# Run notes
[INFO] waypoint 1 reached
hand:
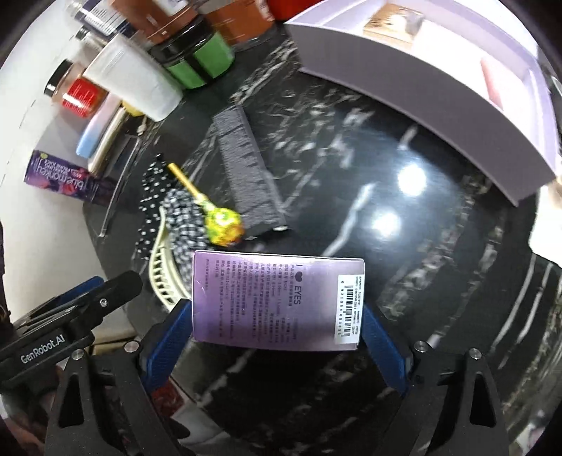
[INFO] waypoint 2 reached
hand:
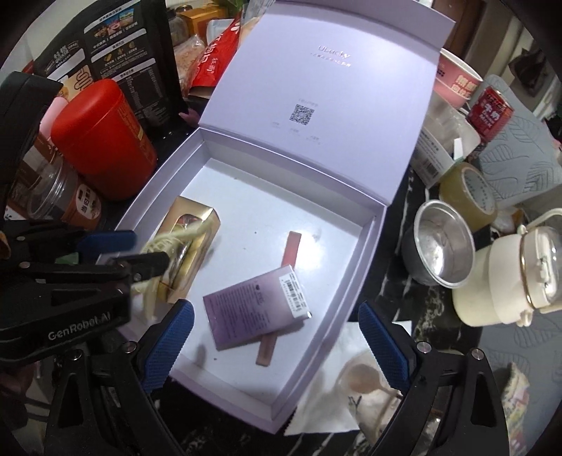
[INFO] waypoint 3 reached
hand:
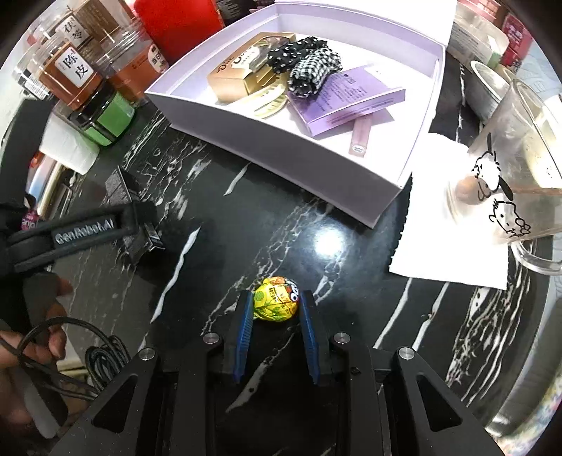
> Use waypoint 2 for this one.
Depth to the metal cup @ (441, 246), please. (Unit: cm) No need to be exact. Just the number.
21
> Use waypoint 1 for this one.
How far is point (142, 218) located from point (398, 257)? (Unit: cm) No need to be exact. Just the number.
23
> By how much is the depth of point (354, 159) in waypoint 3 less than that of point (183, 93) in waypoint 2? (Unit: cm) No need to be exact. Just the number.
15
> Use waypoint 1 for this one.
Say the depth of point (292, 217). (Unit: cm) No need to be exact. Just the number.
14
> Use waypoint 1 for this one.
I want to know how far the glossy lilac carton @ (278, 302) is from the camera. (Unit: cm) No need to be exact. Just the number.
10
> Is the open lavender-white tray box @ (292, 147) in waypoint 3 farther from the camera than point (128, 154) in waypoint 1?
No.
